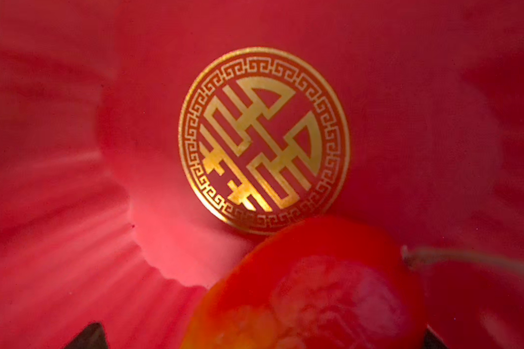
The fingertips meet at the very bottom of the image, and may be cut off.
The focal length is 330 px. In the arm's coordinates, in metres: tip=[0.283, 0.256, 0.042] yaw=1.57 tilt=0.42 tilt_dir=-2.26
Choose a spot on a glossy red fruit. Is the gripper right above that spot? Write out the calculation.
Glossy red fruit: pixel (306, 330)
Going straight down, the gripper lands at: (248, 338)
Error right in the image ≈ 0.018 m
Error up in the image ≈ 0.014 m
Image right, in the arm's axes = (cos(yaw), sin(yaw)) = (cos(1.57), sin(1.57)) = (0.001, 1.000)
Image up, in the arm's axes = (-sin(yaw), cos(yaw)) = (-1.000, 0.001)
Move = error right × image right + error up × image up = 0.018 × (0.001, 1.000) + 0.014 × (-1.000, 0.001) = (-0.014, 0.018) m
Target = tip + move = (0.283, 0.256) + (-0.014, 0.018) = (0.269, 0.274) m
Distance to move = √((-0.014)² + 0.018²) = 0.023 m
Lined up (within 0.02 m)? 0.023 ≥ 0.02, so no
